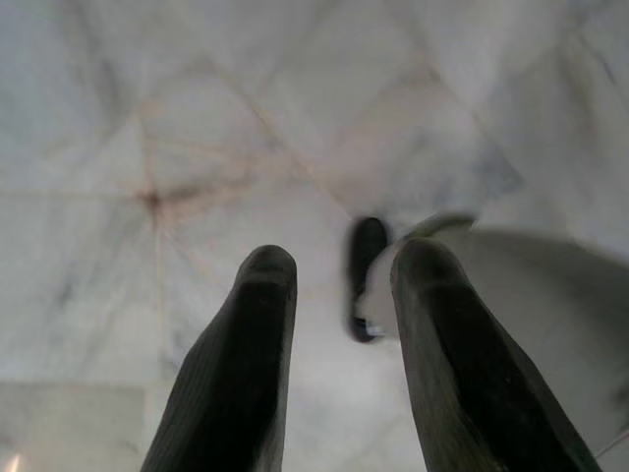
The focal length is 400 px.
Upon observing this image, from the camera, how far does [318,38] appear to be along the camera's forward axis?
621 millimetres

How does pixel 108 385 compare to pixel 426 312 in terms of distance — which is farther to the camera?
pixel 108 385

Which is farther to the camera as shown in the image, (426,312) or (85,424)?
(85,424)

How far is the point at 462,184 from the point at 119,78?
573 millimetres

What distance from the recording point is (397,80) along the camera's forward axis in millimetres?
617

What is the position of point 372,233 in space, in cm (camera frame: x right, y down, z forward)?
(8.6, -0.4, 62.2)

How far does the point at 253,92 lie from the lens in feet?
2.055

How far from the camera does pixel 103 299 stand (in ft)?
2.166

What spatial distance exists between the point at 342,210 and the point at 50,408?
595mm

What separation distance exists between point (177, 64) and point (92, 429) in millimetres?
623

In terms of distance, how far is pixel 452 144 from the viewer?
24.45 inches

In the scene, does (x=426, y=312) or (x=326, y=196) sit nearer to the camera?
(x=426, y=312)

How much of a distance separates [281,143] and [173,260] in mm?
257

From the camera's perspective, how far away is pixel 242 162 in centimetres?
63.4

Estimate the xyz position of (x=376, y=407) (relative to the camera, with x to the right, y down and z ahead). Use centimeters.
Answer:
(9.8, 28.2, 65.9)

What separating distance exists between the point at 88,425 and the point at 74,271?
262mm

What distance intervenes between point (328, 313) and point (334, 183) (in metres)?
0.208

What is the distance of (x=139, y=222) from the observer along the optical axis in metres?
0.649

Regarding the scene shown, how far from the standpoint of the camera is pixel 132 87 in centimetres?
63.9

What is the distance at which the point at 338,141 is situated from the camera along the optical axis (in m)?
0.625

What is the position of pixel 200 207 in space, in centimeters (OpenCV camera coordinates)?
(-18.8, -4.5, 64.2)
